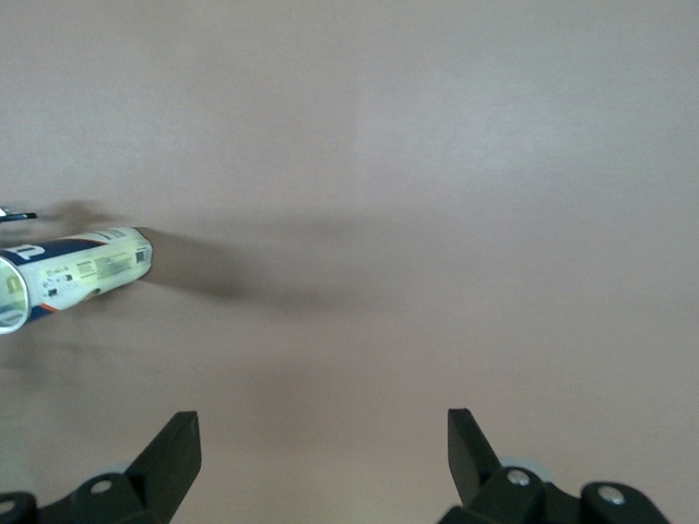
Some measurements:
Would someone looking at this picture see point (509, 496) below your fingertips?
yes

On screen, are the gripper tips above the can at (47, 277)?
no

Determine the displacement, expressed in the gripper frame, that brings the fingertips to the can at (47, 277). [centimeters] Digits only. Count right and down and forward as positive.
[-29.0, -1.6, 25.9]

